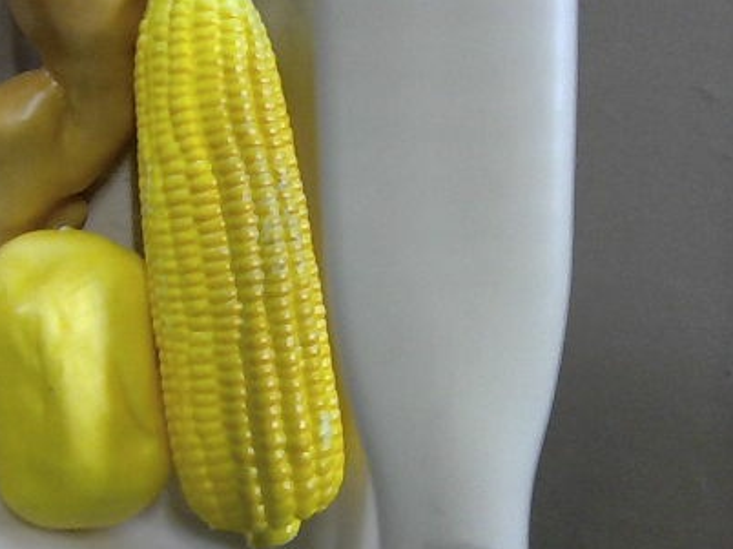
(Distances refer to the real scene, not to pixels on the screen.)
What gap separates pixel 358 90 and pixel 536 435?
0.170 feet

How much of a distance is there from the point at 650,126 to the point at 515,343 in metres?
0.18

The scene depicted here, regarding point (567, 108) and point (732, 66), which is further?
point (732, 66)

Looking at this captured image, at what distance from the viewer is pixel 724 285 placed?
278 millimetres

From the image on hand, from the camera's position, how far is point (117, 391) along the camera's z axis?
0.815ft

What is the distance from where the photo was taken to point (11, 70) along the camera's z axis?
28.2cm

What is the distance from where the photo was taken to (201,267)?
0.778 feet

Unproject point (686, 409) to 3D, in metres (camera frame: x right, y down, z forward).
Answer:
(0.109, 0.046, 0.290)

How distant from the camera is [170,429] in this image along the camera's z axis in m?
0.26

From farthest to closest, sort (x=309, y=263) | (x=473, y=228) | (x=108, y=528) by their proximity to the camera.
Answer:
(x=108, y=528) > (x=309, y=263) > (x=473, y=228)

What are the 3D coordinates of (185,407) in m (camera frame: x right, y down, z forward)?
(-0.052, 0.038, 0.248)

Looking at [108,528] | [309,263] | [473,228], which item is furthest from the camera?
[108,528]

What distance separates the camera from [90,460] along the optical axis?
24.8 cm

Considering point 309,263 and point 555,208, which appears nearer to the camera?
point 555,208

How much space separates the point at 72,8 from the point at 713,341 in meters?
0.23

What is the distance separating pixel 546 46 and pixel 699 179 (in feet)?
0.62

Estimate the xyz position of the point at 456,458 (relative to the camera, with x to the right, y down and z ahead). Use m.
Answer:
(0.012, 0.024, 0.110)

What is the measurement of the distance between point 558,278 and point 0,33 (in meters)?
0.24

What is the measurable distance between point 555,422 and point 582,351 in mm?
27

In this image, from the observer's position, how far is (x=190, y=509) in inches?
10.79

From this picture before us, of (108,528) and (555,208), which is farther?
(108,528)

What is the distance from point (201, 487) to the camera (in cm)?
25.2

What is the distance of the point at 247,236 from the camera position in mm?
236
